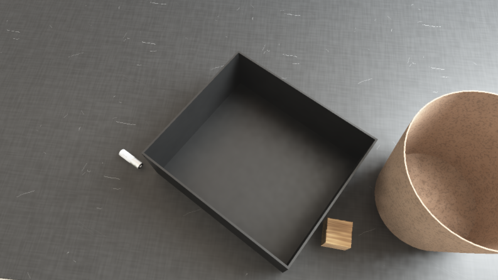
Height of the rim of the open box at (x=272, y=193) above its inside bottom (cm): 10.4
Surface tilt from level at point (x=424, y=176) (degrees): 0
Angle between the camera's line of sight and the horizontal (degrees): 67
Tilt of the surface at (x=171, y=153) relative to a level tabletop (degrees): 89
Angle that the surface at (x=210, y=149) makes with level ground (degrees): 0
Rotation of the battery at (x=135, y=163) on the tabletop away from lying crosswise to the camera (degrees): 36
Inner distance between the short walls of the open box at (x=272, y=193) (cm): 29.0
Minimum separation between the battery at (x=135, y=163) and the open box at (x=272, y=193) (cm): 3.2
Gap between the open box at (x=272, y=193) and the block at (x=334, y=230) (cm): 0.7
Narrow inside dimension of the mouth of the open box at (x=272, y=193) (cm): 25.2
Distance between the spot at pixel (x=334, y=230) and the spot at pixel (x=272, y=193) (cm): 13.1
